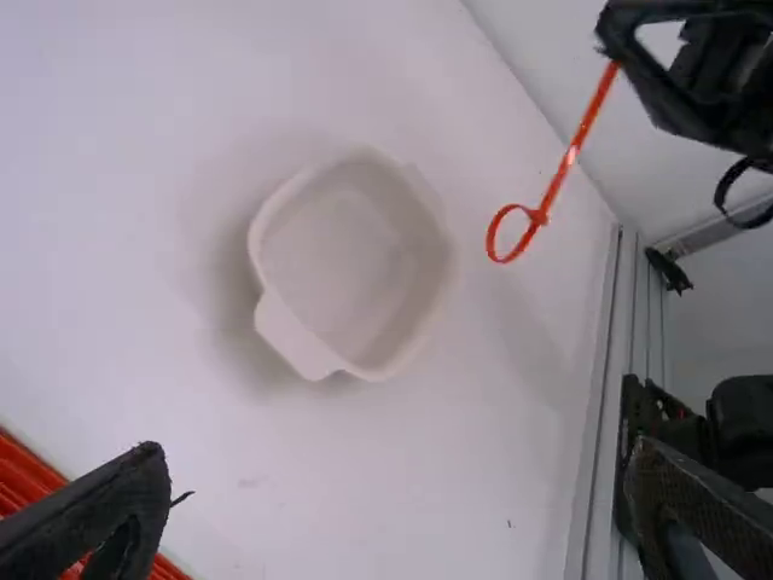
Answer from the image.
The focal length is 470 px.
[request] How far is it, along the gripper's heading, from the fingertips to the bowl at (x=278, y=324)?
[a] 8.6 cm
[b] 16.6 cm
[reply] b
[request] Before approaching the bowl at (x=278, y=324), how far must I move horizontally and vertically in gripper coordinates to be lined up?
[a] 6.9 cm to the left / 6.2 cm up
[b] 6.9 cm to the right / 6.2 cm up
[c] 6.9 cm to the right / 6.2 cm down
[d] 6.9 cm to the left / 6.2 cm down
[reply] d
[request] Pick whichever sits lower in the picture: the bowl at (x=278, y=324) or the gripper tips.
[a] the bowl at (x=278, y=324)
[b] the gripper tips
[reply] b
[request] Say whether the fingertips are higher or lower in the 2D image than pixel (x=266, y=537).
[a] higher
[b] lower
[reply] a
